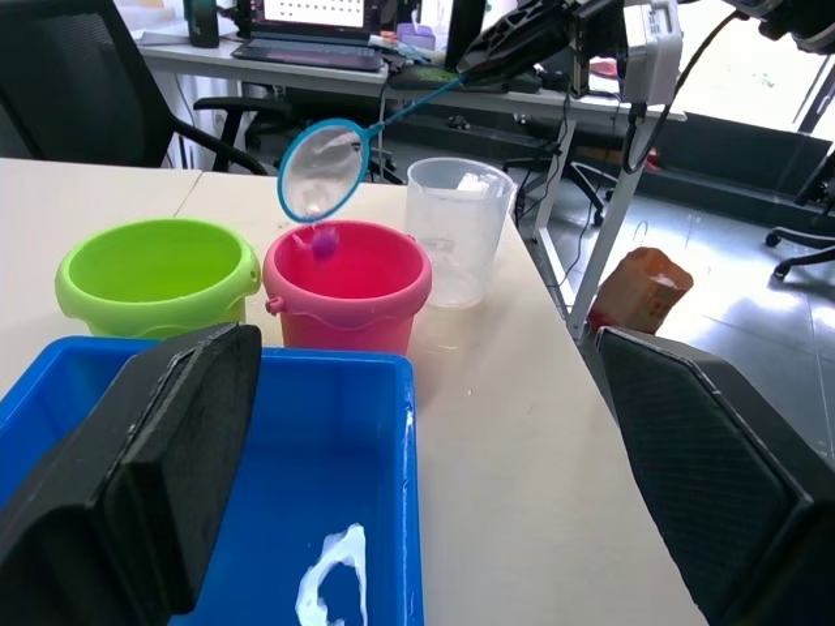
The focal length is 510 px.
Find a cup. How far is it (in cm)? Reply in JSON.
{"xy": [457, 240], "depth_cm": 42.6}
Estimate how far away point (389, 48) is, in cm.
116.0
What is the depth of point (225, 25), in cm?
123.5
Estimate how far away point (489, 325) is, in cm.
46.8
